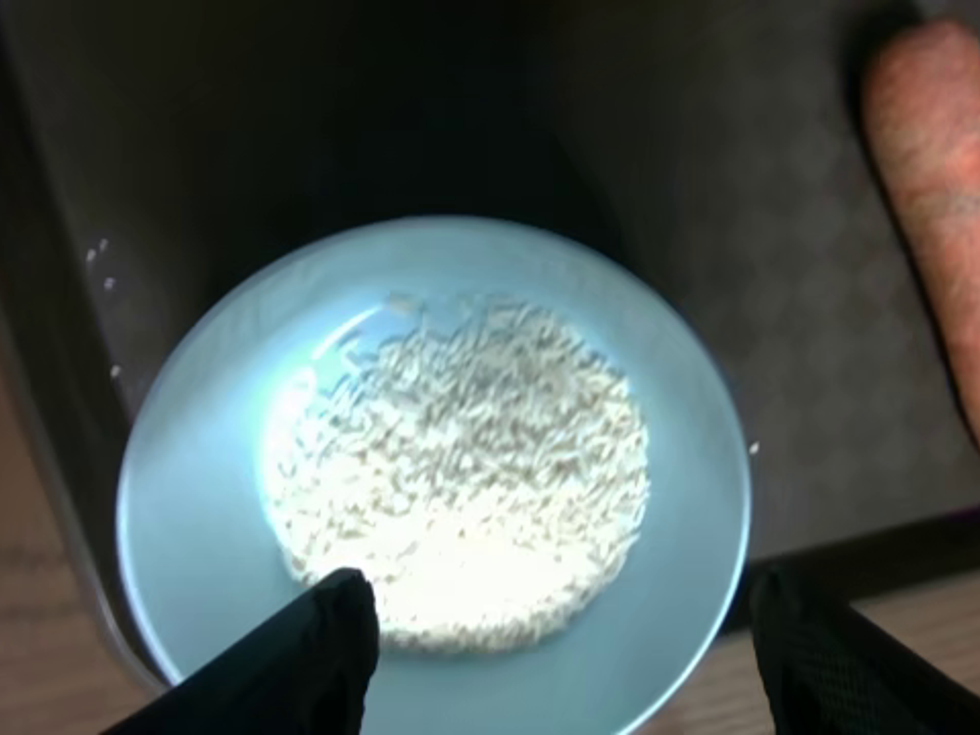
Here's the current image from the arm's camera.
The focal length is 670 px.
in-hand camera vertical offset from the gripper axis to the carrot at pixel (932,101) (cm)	6.1 up
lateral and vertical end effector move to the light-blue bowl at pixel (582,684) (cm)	0.7 to the right, then 6.4 down
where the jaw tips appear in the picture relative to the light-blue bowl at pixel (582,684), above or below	above
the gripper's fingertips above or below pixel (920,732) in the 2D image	above
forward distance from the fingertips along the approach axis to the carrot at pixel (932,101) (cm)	8.7
